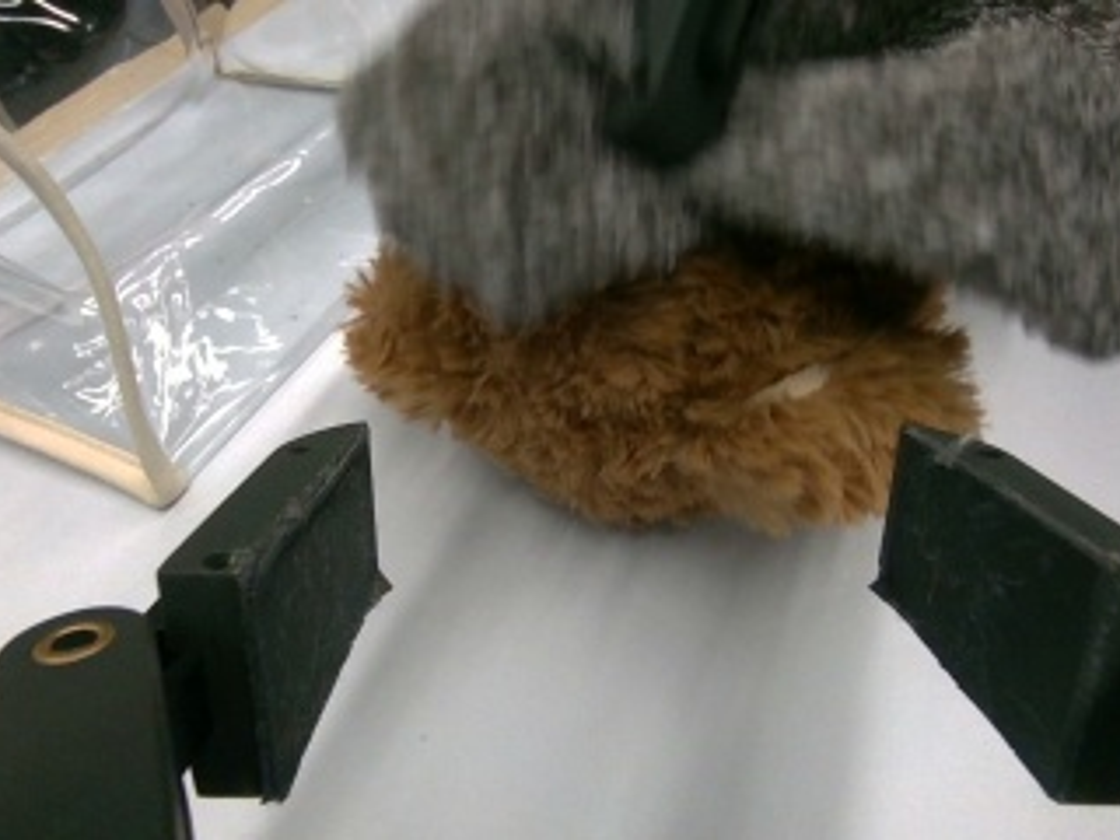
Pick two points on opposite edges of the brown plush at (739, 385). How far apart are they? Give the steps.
Real span ≈ 14.8 cm
Edges: (353, 366), (978, 398)
Span in the image = √((978 − 353)² + (398 − 366)²) = 626 px
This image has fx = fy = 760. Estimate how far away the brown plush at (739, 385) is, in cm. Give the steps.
Depth = focal length × real span ÷ span in the image = 760 × 14.8 ÷ 626 = 18.0 cm
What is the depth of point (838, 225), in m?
0.12
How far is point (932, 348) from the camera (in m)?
0.16
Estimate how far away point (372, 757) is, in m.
0.18
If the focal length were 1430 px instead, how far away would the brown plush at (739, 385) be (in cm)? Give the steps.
Depth = focal length × real span ÷ span in the image = 1430 × 14.8 ÷ 626 = 33.8 cm
